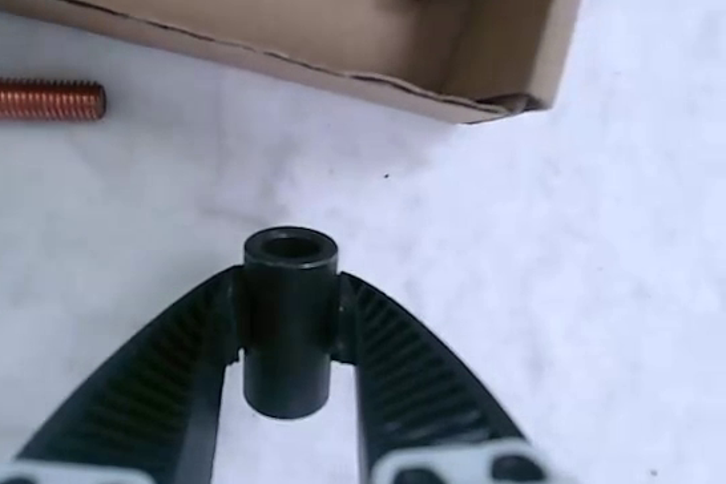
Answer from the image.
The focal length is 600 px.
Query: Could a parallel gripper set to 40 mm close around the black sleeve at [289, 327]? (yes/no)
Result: Yes.
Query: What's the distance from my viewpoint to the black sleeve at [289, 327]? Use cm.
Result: It's 12.2 cm away.
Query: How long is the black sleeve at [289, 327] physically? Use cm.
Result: Best guess, 4.1 cm.
